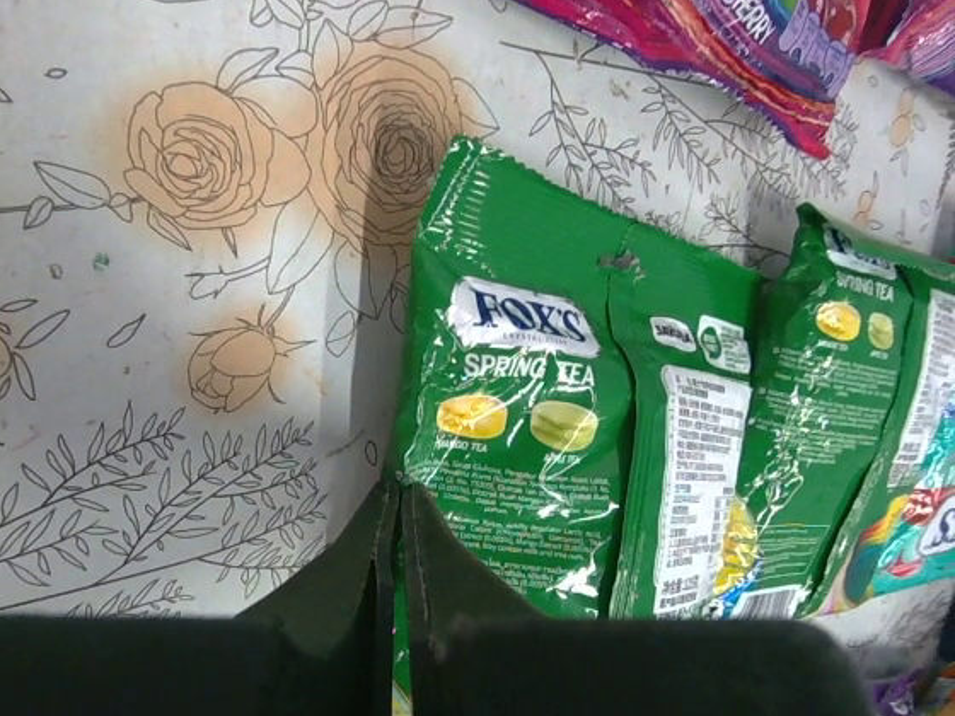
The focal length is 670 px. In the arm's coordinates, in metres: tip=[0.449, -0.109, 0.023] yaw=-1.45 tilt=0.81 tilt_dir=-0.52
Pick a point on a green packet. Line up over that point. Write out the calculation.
Green packet: pixel (827, 360)
Where the gripper would land: (372, 480)
Offset right in the picture ≈ 0.147 m
Offset up in the picture ≈ 0.020 m
Picture right, in the arm's axes = (cos(yaw), sin(yaw)) = (cos(-1.45), sin(-1.45)) = (0.121, -0.993)
Picture up, in the arm's axes = (-sin(yaw), cos(yaw)) = (0.993, 0.121)
Move = offset right × picture right + offset up × picture up = 0.147 × (0.121, -0.993) + 0.020 × (0.993, 0.121) = (0.038, -0.144) m
Target = tip + move = (0.449, -0.109) + (0.038, -0.144) = (0.487, -0.253) m
Length of the move = √(0.038² + (-0.144)²) = 0.149 m
Lined up already (within 0.02 m)? 0.149 ≥ 0.02, so no
